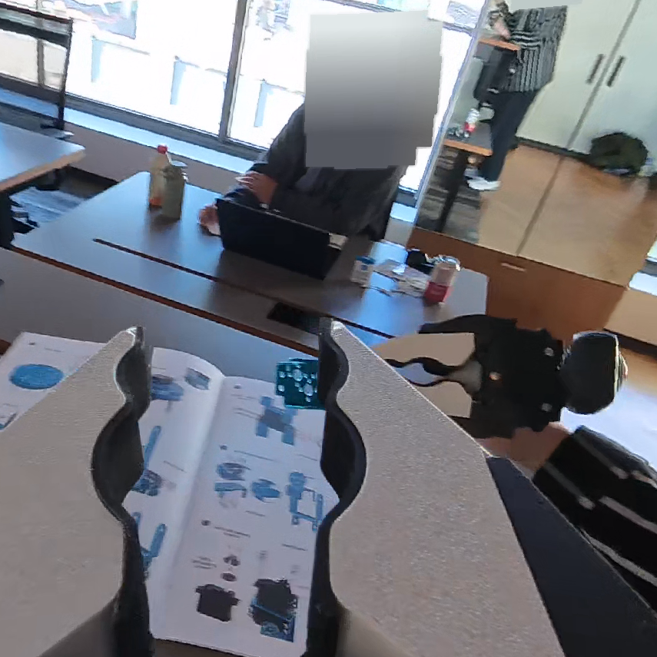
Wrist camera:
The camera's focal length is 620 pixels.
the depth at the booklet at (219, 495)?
That's 0.463 m.
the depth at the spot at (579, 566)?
That's 0.079 m.
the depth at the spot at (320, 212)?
That's 2.039 m.
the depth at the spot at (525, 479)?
That's 0.093 m.
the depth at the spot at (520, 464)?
That's 0.528 m.
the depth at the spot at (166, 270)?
That's 1.600 m.
